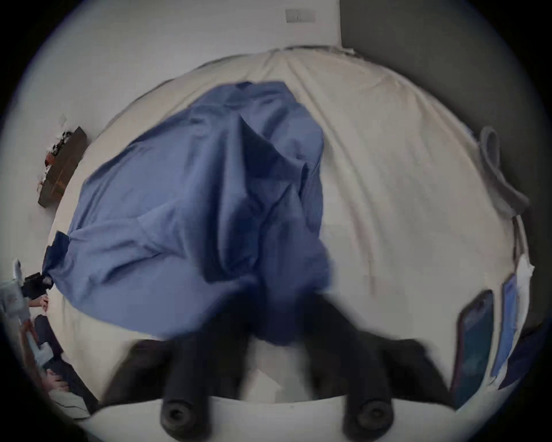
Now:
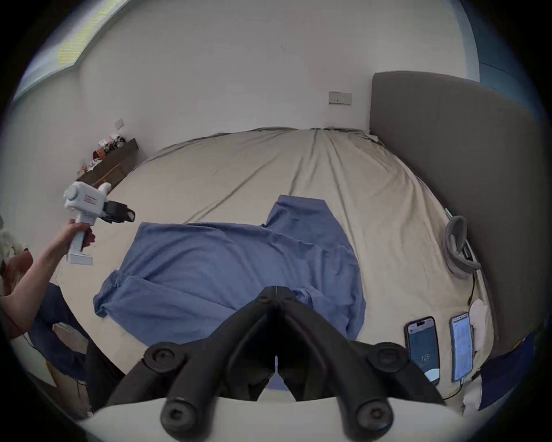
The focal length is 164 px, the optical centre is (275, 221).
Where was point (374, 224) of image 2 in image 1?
[374, 121]
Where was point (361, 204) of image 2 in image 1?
[343, 97]
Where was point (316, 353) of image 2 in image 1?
on the gripper
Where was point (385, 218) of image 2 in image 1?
[389, 116]
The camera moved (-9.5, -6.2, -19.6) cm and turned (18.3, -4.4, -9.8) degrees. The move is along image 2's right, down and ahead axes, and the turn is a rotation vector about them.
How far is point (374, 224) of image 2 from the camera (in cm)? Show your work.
Match in image 1: (374, 121)
Lens distortion: too large to triangulate
Depth ≈ 39.4 cm
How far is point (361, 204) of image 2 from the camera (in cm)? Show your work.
Match in image 1: (343, 97)
Lens distortion: too large to triangulate
Depth ≈ 45.5 cm
